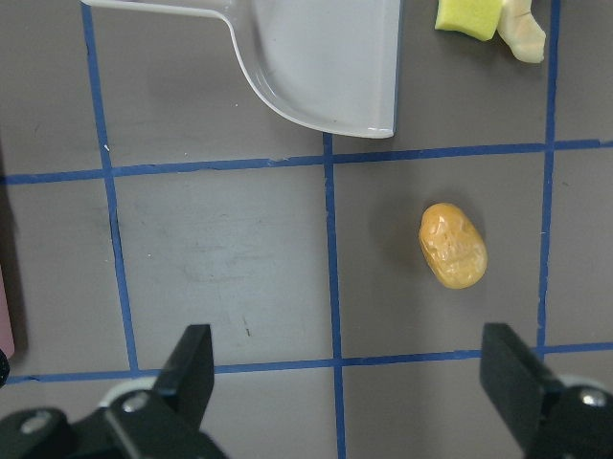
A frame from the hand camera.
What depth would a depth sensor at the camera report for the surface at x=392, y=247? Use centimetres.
49.7
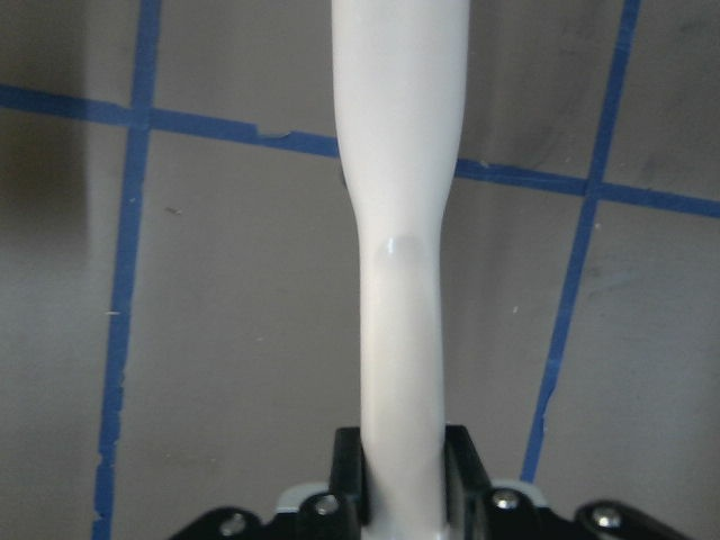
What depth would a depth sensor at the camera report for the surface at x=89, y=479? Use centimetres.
27.6
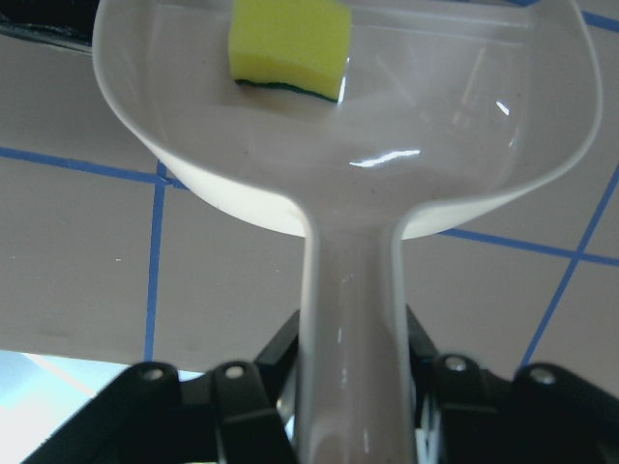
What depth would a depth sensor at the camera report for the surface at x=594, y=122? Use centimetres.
19.8
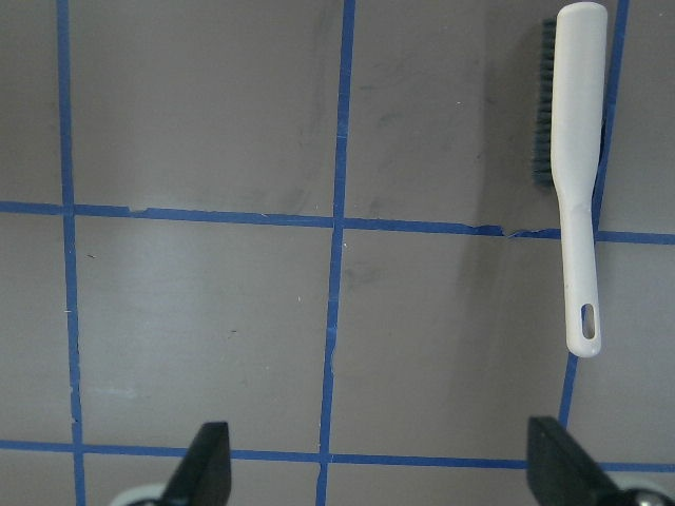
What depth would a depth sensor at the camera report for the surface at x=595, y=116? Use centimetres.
38.1
